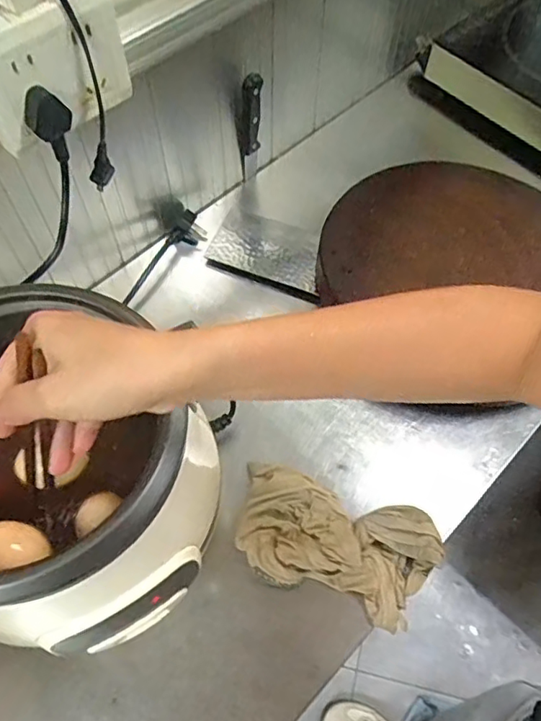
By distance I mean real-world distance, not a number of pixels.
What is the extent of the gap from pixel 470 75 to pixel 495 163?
0.127 metres

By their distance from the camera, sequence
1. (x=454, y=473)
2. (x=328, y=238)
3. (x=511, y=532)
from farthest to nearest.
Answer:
(x=511, y=532)
(x=328, y=238)
(x=454, y=473)

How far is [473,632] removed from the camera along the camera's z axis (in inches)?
47.60

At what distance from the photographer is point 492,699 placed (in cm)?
50.4

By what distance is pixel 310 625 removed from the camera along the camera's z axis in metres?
0.530

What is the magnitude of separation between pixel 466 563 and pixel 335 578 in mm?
878

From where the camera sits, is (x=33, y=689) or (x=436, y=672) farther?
(x=436, y=672)

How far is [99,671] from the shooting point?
0.507 meters

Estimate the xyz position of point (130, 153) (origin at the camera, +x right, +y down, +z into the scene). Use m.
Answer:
(-0.148, -0.220, 0.635)

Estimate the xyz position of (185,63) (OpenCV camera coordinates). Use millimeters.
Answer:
(-85, -300, 605)

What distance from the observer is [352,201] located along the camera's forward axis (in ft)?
2.342

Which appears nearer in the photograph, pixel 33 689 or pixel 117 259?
pixel 33 689

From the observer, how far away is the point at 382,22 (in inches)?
33.67

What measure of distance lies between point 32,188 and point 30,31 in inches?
6.83

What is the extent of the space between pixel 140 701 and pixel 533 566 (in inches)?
42.00

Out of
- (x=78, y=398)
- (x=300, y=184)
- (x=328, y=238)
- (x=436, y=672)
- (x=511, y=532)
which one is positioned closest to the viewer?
(x=78, y=398)

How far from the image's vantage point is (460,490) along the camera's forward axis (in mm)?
620

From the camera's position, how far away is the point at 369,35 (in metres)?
0.881

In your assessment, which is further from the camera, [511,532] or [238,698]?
[511,532]

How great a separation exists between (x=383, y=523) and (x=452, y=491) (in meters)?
0.111

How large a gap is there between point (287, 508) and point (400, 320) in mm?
309

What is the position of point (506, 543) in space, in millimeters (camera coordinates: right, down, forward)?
(553, 428, 1281)

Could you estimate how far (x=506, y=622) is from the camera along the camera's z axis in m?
1.221
